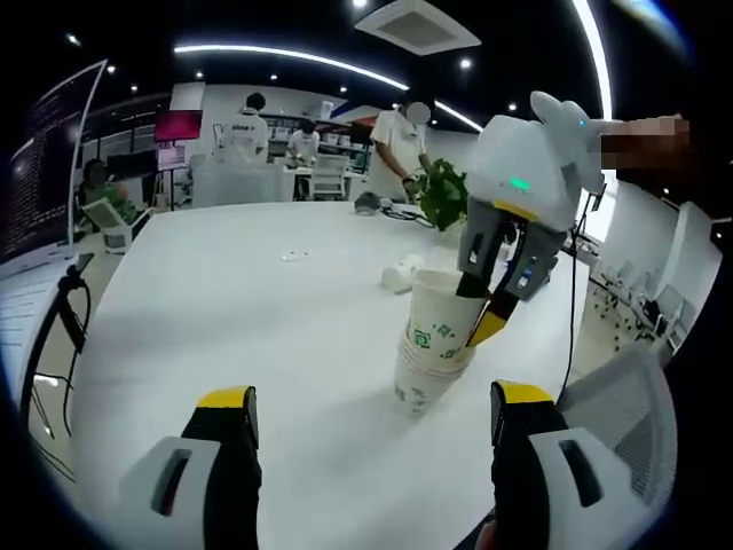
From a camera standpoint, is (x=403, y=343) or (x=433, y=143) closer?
(x=403, y=343)

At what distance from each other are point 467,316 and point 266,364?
0.811ft

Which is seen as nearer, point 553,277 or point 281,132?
point 553,277

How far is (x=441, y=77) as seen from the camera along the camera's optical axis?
3293mm

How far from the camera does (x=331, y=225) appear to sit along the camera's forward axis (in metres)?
0.839

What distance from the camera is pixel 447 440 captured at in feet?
0.718

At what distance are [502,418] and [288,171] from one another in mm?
3086

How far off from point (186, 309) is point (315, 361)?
0.247m

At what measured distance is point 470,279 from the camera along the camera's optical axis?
0.631ft

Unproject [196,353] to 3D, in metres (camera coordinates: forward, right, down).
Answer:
(0.253, -0.240, 0.108)

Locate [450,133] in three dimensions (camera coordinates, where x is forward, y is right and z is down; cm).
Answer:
(531.8, 202.9, -366.2)

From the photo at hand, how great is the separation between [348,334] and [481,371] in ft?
0.710

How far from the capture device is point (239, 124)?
1.652m

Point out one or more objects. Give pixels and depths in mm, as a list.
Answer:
- green plant [442,189]: 768 mm
- white table [229,298]: 376 mm

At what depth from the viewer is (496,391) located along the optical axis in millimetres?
91

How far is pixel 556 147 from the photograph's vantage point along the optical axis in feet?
0.291

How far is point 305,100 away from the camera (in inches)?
163.80

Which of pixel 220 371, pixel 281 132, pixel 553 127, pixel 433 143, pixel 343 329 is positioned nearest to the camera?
pixel 553 127
